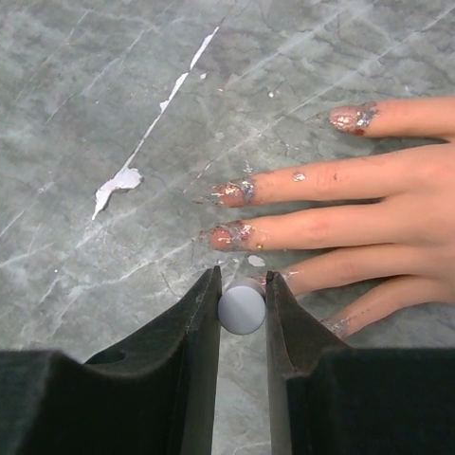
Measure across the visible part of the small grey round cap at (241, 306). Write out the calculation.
True span ≈ 1.7 cm
Edges: (241, 282), (241, 334)
Span in pixels = 334 - 282 = 52 px
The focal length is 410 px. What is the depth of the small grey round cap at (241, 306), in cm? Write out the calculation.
Distance from the camera = focal length * true span / span in pixels = 410 * 1.7 / 52 = 13.4 cm
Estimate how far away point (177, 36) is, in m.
0.210
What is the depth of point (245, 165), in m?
0.205
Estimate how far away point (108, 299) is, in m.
0.217
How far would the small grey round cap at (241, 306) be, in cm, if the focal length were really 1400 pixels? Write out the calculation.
Distance from the camera = focal length * true span / span in pixels = 1400 * 1.7 / 52 = 45.8 cm
